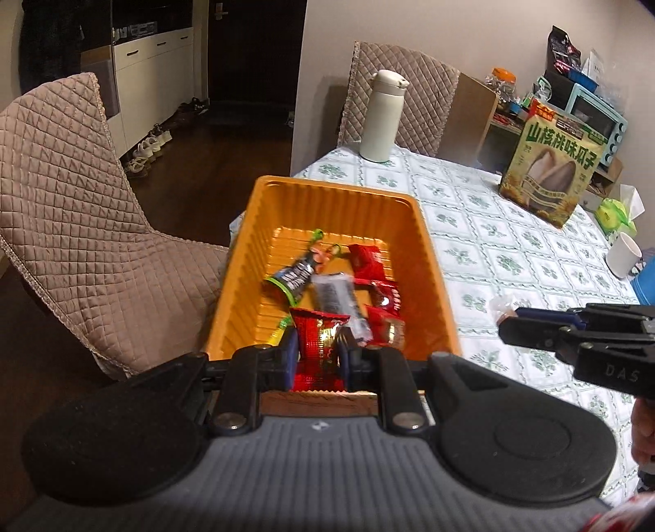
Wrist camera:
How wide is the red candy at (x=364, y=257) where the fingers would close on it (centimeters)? 3.6
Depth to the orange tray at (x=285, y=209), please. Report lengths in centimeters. 39.9
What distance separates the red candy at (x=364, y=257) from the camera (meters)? 0.361
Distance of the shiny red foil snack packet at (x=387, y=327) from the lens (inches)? 11.5
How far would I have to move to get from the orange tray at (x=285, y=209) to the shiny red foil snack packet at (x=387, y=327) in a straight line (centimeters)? 20.5
